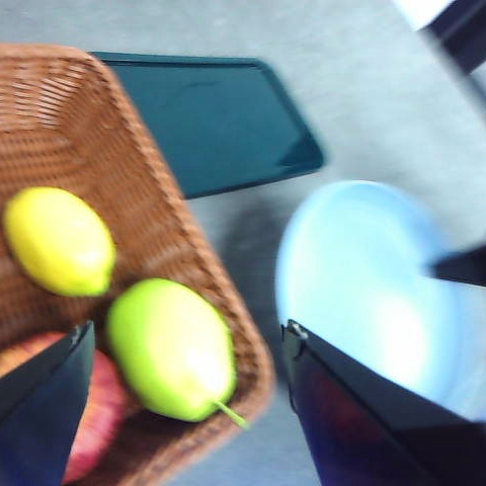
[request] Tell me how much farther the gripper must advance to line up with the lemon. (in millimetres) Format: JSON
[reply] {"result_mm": 146}
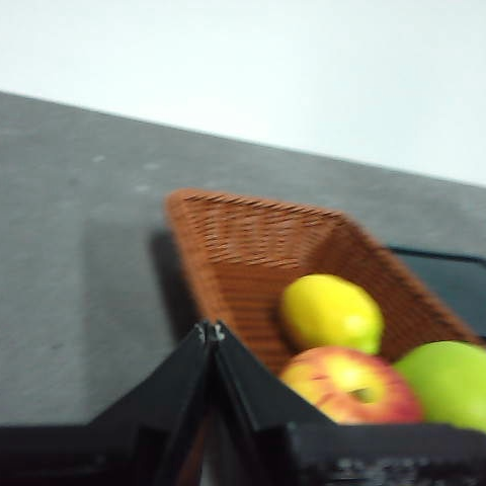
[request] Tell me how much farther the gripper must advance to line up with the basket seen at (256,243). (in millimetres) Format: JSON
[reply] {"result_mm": 289}
